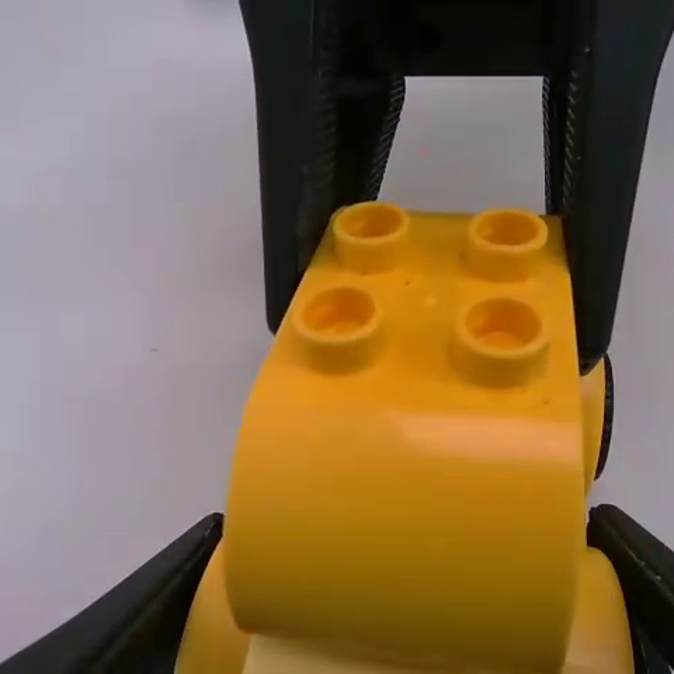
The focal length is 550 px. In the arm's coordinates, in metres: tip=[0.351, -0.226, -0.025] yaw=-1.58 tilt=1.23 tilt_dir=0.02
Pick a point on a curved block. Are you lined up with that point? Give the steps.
Curved block: at (407, 528)
Spot straight below the gripper: (413, 541)
Gap right in the image ≈ 0.003 m
Gap up in the image ≈ -0.017 m, after correcting for the viewing angle (in raw pixels, the point is above the landing spot)
Image right, in the arm's axes = (cos(yaw), sin(yaw)) = (cos(-1.58), sin(-1.58)) = (-0.009, -1.000)
Image up, in the arm's axes = (-sin(yaw), cos(yaw)) = (1.000, -0.009)
Move = gap right × image right + gap up × image up = 0.003 × (-0.009, -1.000) + (-0.017) × (1.000, -0.009) = (-0.017, -0.003) m
Goal = tip + move = (0.351, -0.226) + (-0.017, -0.003) = (0.334, -0.229) m
Length of the move = √((-0.017)² + (-0.003)²) = 0.017 m
Lined up (within 0.02 m)? 0.017 < 0.02, so yes
